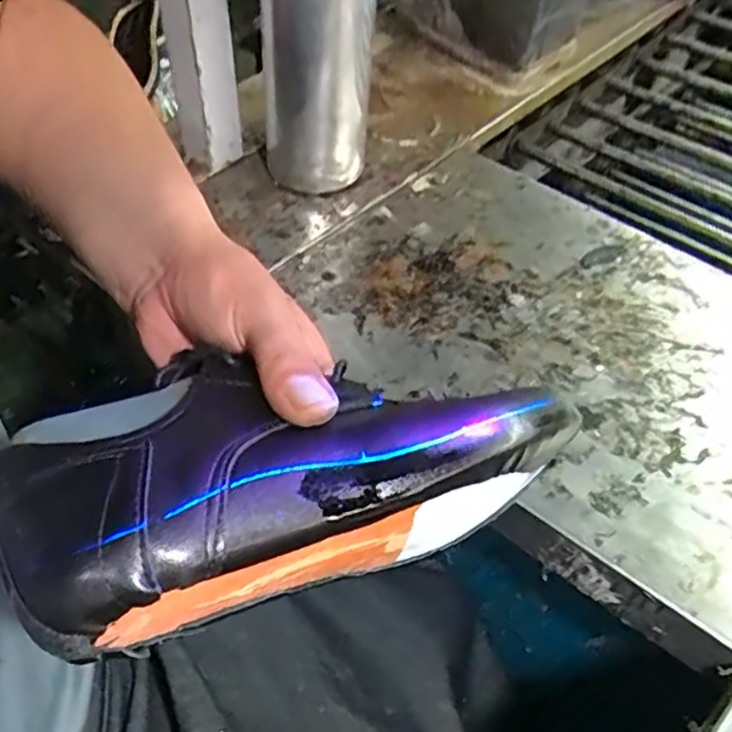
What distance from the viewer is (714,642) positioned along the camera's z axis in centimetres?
37.1

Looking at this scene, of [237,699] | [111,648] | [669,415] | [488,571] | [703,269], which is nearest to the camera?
[111,648]

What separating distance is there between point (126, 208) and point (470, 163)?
1.450 feet

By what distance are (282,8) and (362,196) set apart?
6.06 inches

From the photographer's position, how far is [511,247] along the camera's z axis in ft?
2.016

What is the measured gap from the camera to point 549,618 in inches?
20.56

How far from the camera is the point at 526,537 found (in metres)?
0.433

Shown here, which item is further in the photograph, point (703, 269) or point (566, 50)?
point (566, 50)

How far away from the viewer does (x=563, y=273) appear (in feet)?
1.947

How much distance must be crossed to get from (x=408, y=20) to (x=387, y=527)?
30.36 inches

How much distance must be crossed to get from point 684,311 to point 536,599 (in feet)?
0.819

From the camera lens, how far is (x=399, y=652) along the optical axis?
0.509 meters

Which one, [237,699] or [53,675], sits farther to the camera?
[237,699]

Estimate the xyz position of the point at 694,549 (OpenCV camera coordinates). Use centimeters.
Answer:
(19.7, 11.4, 40.9)

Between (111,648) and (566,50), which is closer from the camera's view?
(111,648)

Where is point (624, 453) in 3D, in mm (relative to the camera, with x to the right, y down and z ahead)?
(170, 64, 460)

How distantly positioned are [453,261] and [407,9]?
424mm

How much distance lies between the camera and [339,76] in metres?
0.612

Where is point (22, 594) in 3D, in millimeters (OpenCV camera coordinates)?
(-107, 71, 188)

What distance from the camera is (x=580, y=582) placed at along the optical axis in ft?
1.373

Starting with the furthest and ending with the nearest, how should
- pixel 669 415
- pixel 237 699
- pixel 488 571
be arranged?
pixel 488 571
pixel 669 415
pixel 237 699

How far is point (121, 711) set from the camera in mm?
367

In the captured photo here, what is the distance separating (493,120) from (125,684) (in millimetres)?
660
